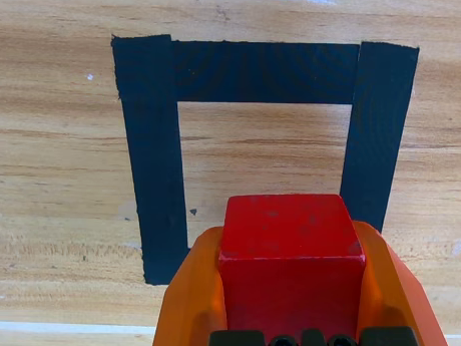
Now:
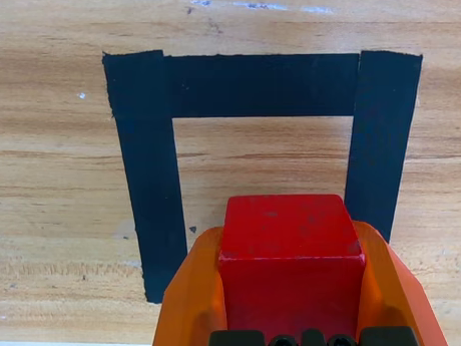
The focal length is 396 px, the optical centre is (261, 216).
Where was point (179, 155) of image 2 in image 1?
[183, 139]
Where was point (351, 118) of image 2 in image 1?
[349, 107]
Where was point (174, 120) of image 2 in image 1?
[179, 104]
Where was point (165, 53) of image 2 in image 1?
[173, 38]
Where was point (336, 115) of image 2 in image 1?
[335, 104]
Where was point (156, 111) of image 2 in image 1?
[162, 95]
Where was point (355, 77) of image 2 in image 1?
[354, 67]
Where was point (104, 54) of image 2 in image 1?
[113, 37]
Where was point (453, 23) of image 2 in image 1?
[449, 18]
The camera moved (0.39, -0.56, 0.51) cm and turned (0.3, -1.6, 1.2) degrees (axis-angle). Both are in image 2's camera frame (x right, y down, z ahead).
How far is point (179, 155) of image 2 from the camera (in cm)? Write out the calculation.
In image 1: (183, 139)
Lens distortion: small
Without the rotation = (183, 139) rotated by (-0.3, 1.6, -1.2) degrees = (193, 143)
Disparity in x = 193 − 179 = 14 px
Pixels from centre = 193 − 261 = -68 px
Depth = (focal length × move right − pixels from centre × move ahead) ÷ disparity = (396 × 0.39 − (-68) × 0.51) ÷ 14 = (154.44 − (-34.68)) ÷ 14 = 189.12 ÷ 14 = 13.5 cm
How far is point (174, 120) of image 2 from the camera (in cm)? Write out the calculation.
In image 1: (179, 104)
Lens distortion: small
Without the rotation = (179, 104) rotated by (-0.3, 1.6, -1.2) degrees = (188, 108)
Disparity in x = 188 − 174 = 14 px
Pixels from centre = 188 − 261 = -73 px
Depth = (focal length × move right − pixels from centre × move ahead) ÷ disparity = (396 × 0.39 − (-73) × 0.51) ÷ 14 = (154.44 − (-37.23)) ÷ 14 = 191.67 ÷ 14 = 13.7 cm
